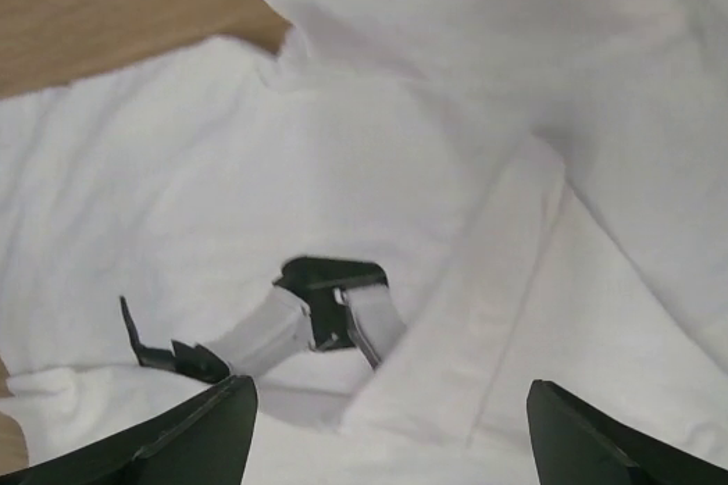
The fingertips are 14.7 centimetres off the tabletop.
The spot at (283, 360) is 0.0 centimetres above the tabletop.
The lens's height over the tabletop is 26.5 centimetres.
